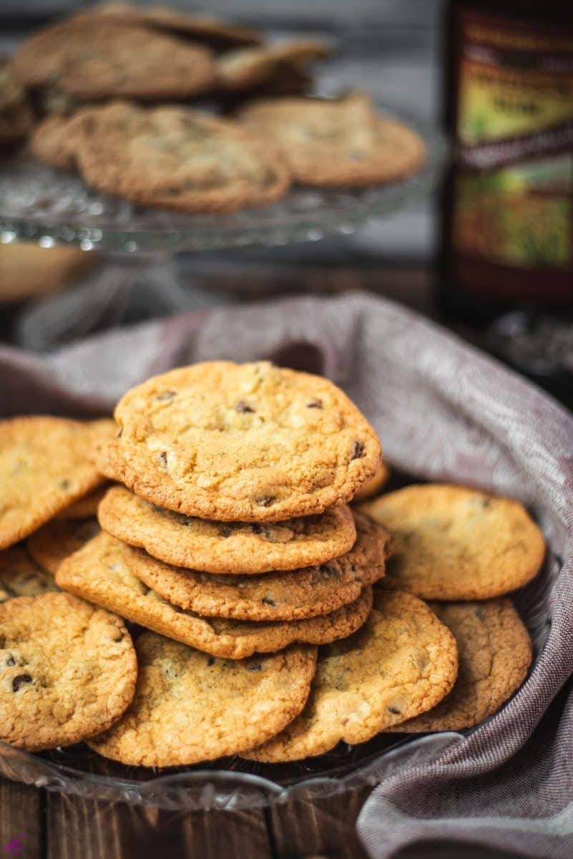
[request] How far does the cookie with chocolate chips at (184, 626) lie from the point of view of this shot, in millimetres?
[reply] Approximately 418mm
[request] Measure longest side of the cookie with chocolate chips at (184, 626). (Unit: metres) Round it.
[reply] Approximately 0.08m
